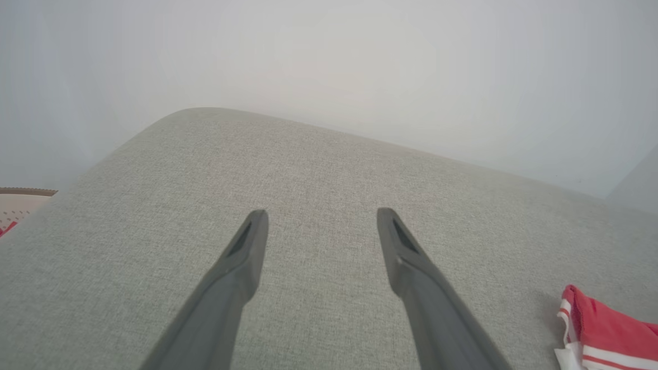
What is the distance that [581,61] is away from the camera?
49.9 centimetres

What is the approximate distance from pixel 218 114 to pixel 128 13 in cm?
29.8

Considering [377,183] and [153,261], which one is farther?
[377,183]

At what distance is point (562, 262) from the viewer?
288 millimetres

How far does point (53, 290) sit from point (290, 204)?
19.2 centimetres

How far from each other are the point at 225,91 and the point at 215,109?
13.7 centimetres

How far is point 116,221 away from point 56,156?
65.5 centimetres

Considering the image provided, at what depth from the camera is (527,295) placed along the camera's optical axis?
25.1 centimetres

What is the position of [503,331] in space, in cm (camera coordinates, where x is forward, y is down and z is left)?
(22.4, 12.0, -14.3)

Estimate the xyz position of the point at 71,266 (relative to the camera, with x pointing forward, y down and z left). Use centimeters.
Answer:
(19.9, 6.2, 19.5)

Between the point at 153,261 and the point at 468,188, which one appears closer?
the point at 153,261

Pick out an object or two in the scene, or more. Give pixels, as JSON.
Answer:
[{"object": "garment", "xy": [624, 336]}, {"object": "pinkish perforated basket", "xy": [3, 207]}]

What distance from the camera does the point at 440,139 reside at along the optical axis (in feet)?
2.018

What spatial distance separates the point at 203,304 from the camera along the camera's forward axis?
6.8 centimetres

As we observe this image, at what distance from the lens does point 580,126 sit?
58.2 cm

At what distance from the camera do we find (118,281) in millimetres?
198

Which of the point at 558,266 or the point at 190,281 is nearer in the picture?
the point at 190,281

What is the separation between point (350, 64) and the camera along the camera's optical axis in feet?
1.721
